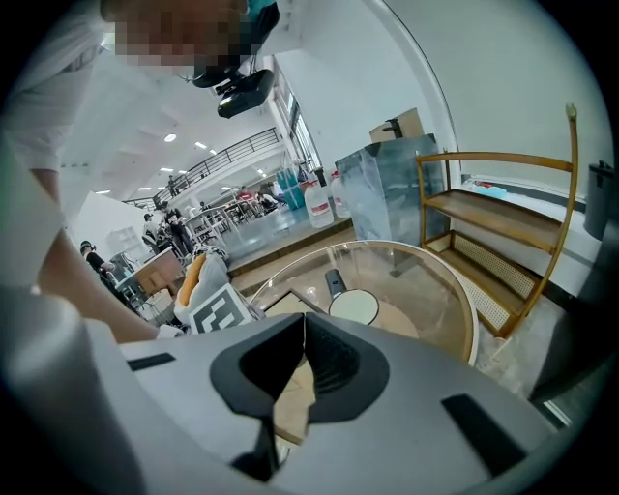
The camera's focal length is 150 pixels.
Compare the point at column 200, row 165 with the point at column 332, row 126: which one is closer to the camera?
point at column 332, row 126
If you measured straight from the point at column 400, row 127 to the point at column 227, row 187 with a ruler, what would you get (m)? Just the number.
7.23
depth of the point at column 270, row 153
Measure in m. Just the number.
5.68
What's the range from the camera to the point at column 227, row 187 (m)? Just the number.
6.11
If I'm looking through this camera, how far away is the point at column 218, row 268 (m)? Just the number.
1.34
